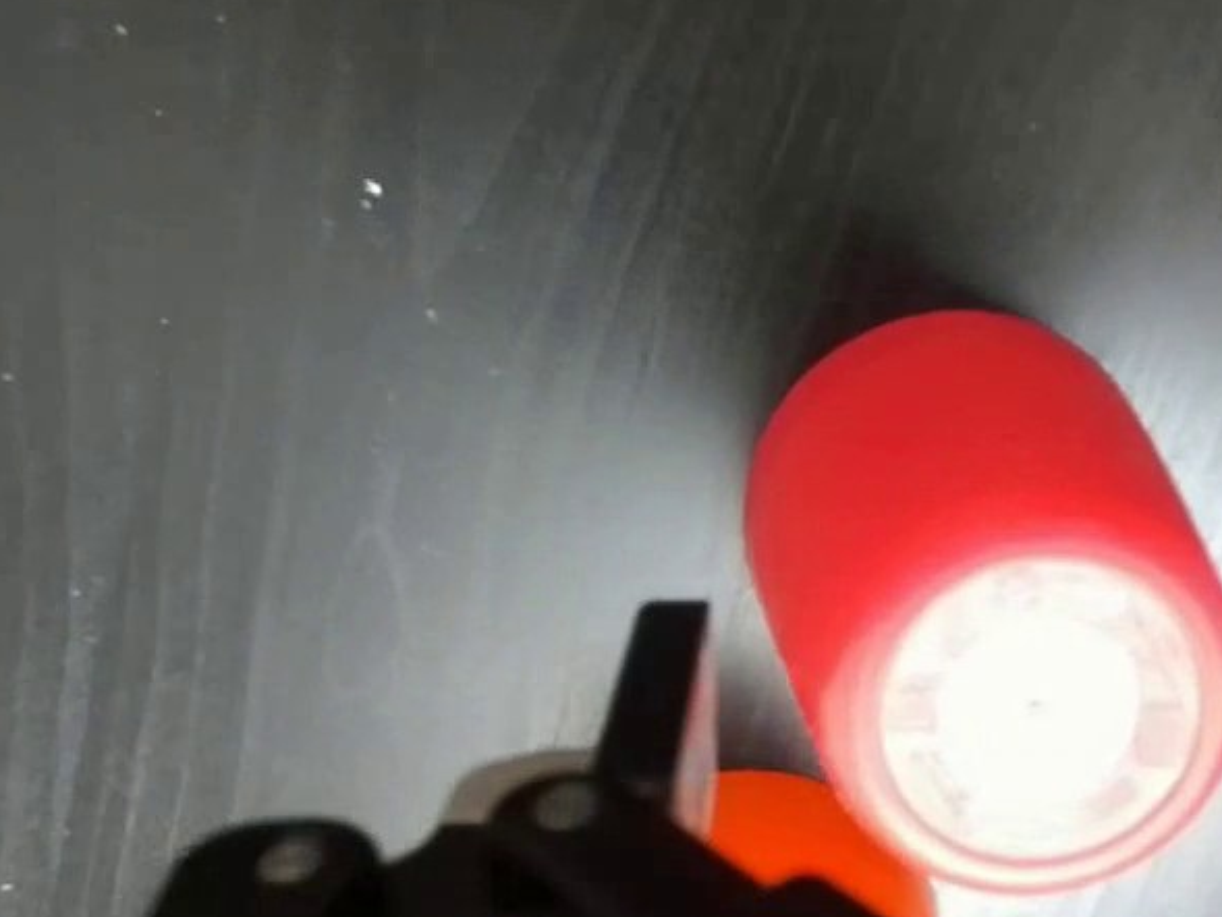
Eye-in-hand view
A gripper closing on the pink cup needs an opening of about 2.3 inches.
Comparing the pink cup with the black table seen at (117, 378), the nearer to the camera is the pink cup.
